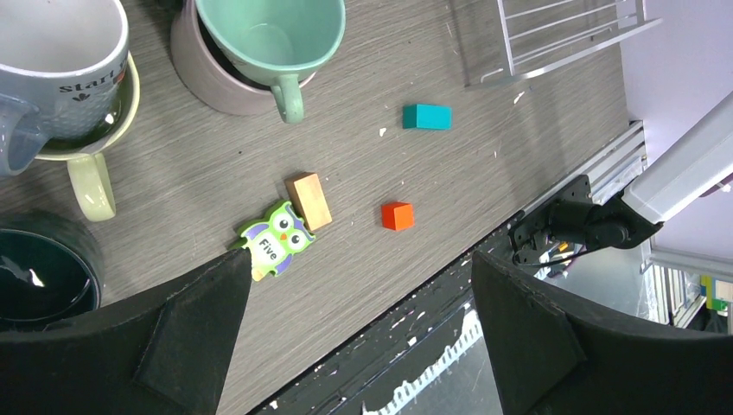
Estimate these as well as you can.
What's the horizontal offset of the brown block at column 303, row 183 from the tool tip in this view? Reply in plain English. Close to 0.055 m left.
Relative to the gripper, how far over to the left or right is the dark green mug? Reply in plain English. It's 0.226 m left.
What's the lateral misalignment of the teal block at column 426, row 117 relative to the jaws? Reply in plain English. My estimate is 0.068 m right.
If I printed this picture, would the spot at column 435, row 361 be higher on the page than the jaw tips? No.
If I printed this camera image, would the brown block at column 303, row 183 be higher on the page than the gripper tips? Yes.
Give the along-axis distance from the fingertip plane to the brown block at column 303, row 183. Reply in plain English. Roughly 0.156 m ahead of the tips.
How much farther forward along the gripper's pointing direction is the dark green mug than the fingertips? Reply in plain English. 0.051 m.
